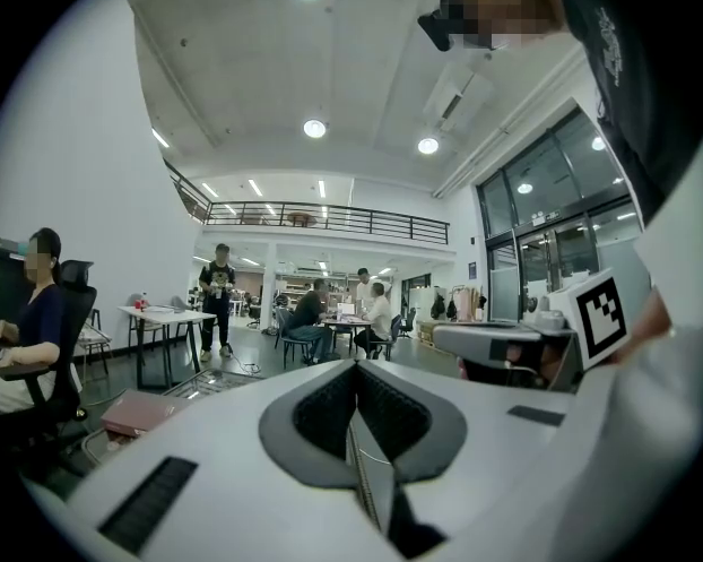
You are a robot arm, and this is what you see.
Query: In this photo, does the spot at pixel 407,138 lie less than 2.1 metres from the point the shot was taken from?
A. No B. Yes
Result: A.
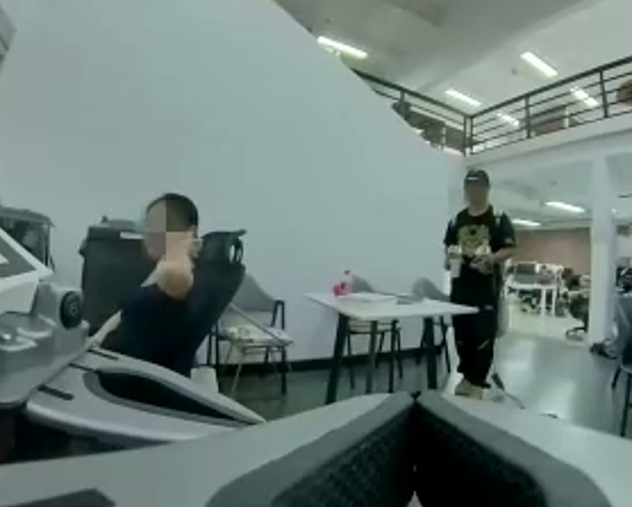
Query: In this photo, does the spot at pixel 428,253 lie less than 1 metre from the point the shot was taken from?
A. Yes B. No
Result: B.
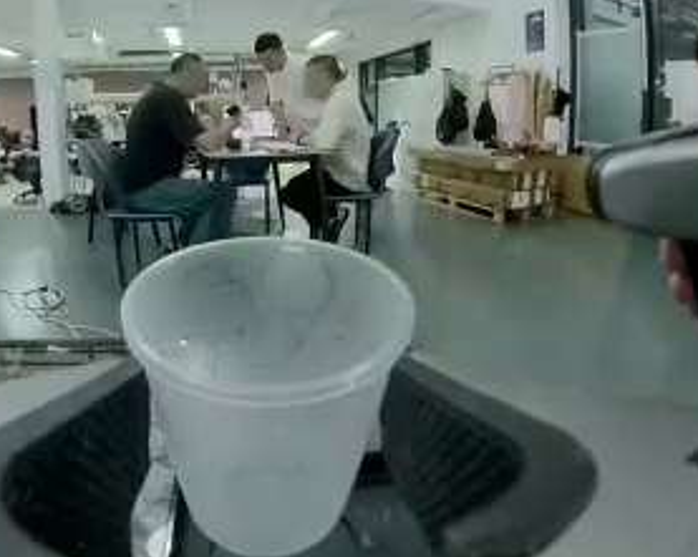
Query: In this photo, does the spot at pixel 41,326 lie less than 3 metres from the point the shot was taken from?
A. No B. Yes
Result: B.
